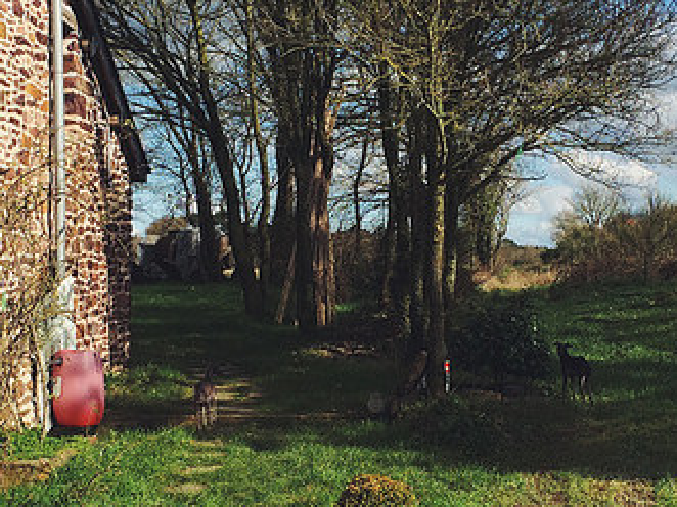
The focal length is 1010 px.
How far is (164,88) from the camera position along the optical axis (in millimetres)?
22515

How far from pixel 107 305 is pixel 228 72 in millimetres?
7826

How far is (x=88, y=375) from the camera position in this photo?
1063 cm

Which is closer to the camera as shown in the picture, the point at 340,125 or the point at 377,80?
the point at 377,80

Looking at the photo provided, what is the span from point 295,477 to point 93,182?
18.9 feet

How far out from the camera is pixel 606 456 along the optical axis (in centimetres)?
1003

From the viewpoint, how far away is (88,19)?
1287 cm

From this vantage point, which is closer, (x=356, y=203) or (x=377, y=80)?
(x=377, y=80)

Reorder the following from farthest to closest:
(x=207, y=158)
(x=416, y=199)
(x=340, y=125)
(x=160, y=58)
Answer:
(x=207, y=158) > (x=160, y=58) > (x=340, y=125) > (x=416, y=199)

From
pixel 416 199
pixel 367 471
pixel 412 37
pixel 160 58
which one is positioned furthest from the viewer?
pixel 160 58

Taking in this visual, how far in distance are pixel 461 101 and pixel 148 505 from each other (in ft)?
19.4

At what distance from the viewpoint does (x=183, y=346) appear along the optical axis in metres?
18.2

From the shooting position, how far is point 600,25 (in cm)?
1181

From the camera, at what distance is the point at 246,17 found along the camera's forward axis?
62.7 feet

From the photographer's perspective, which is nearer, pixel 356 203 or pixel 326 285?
pixel 326 285

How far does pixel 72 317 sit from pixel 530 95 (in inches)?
227

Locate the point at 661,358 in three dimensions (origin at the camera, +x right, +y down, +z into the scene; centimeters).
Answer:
(465, 151, 1420)

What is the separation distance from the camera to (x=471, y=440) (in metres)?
10.3

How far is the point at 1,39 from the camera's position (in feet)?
32.7

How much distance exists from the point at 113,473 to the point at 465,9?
6.30 meters

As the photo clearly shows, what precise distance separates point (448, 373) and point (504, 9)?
453 cm

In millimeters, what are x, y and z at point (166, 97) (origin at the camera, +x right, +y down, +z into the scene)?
(-3772, -3457, 22526)

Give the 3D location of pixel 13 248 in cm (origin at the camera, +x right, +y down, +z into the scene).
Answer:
(-319, -5, 1008)
